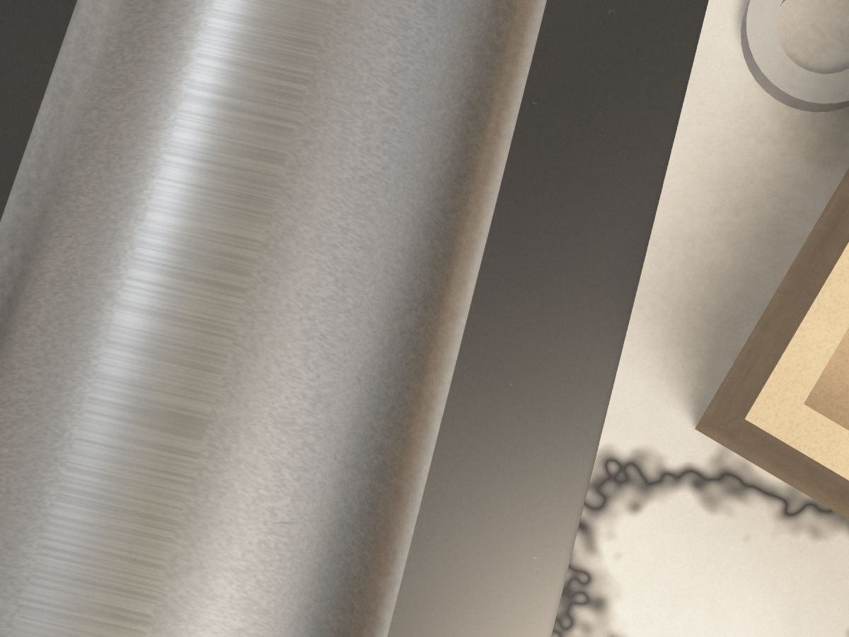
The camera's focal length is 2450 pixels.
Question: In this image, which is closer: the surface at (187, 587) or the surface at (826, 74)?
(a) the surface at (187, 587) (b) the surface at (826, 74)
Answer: a

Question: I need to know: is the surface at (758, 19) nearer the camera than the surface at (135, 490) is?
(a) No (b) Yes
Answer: a

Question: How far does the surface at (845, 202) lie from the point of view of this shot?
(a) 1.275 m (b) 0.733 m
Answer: b

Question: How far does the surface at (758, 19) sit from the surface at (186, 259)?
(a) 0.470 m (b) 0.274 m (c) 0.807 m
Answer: a

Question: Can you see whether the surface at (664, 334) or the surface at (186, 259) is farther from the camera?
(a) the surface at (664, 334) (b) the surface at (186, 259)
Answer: a

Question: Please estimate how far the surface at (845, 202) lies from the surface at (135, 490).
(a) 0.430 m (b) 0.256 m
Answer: a

